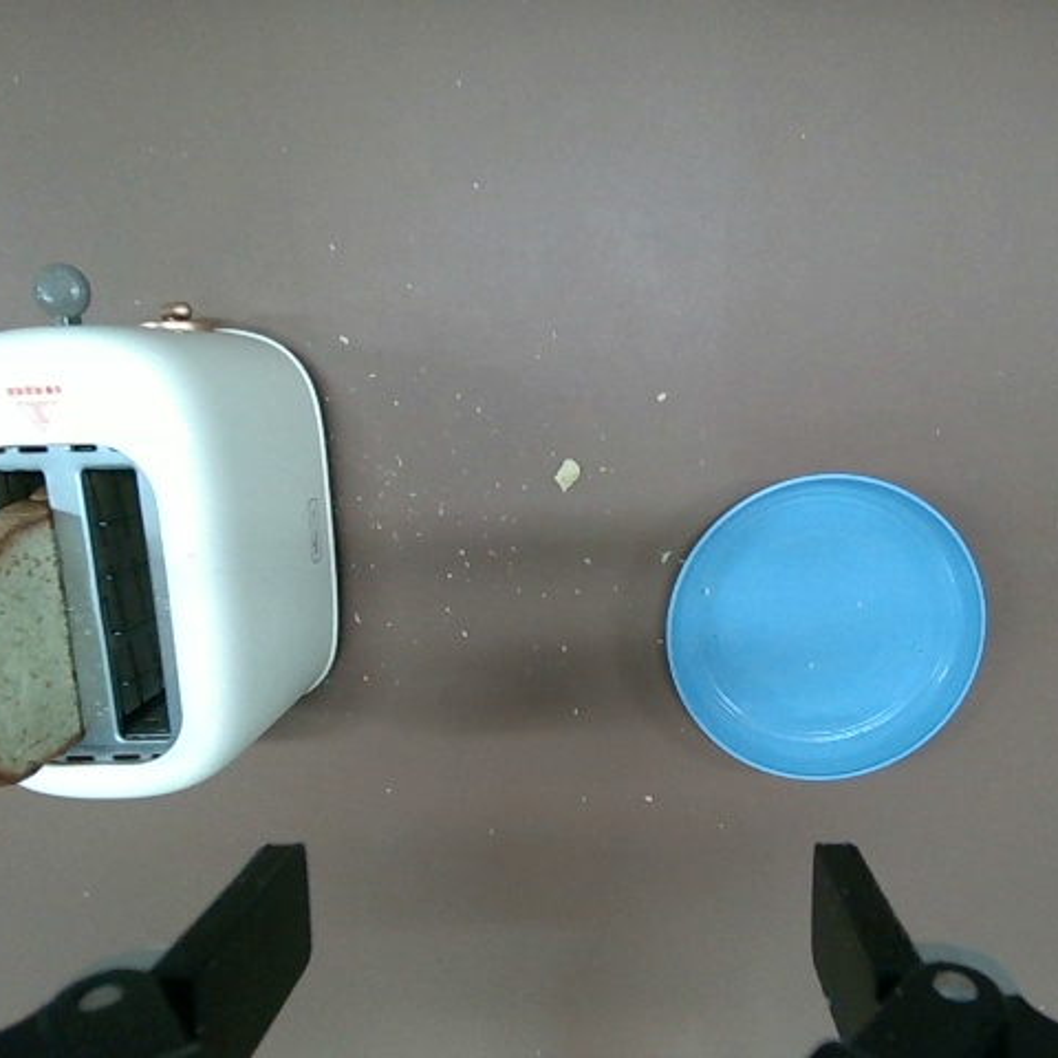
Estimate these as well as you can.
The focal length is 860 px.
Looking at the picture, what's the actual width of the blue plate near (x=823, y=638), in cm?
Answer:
About 20cm.
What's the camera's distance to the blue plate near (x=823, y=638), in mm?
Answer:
Maybe 551mm.
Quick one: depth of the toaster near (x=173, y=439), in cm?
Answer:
Roughly 37cm.
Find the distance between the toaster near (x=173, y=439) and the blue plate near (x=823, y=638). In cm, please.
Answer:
The distance is about 39cm.
